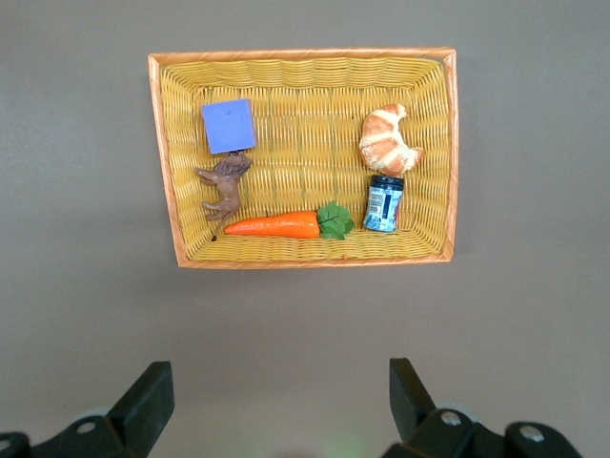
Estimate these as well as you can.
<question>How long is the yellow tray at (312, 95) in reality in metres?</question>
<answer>0.398 metres</answer>
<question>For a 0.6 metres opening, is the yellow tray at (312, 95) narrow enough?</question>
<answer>yes</answer>
